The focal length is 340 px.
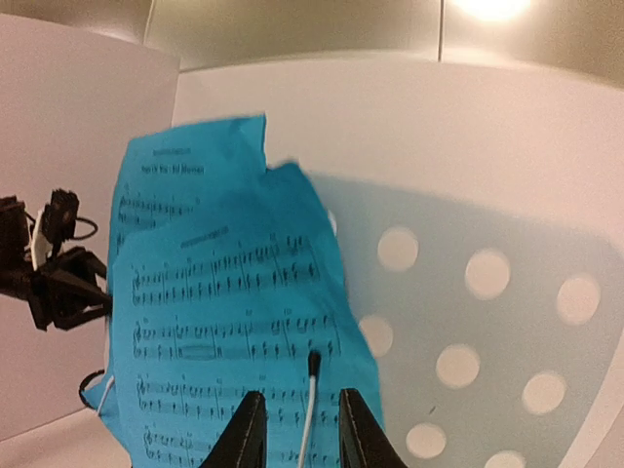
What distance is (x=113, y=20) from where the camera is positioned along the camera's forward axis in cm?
86.1

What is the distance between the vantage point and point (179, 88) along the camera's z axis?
79.5 cm

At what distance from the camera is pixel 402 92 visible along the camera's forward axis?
528 millimetres

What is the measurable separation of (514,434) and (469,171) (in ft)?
1.638

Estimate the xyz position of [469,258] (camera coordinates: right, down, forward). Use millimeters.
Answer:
(268, 39, 502)

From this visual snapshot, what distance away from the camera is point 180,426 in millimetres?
200

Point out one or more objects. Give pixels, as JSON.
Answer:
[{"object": "thin wire clip", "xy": [311, 390]}]

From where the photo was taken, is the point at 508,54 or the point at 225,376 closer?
the point at 225,376

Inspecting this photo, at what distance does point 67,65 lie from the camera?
52.6cm

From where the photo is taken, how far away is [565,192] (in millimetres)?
410

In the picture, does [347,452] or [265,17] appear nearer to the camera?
[347,452]

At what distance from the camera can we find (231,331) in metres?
0.202

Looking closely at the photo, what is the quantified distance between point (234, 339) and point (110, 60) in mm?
739

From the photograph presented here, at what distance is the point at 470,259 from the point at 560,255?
15.4cm

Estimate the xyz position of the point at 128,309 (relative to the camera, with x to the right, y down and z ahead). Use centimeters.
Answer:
(-14.0, 5.9, 23.6)

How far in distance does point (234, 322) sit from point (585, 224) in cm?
52.4

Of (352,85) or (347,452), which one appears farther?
(352,85)

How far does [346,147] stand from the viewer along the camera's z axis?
1.936ft
